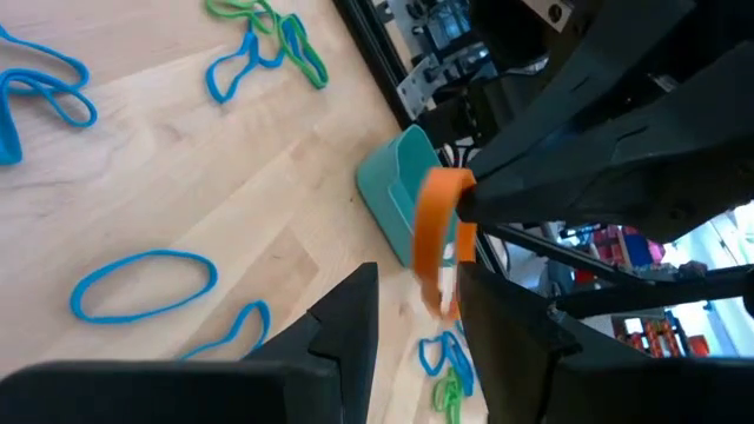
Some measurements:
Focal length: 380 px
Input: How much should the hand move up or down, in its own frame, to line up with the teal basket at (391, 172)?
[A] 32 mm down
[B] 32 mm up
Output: A
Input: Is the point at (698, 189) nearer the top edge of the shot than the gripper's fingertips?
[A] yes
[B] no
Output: A
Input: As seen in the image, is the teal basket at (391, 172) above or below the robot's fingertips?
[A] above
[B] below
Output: A
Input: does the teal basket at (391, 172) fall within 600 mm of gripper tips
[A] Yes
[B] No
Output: A
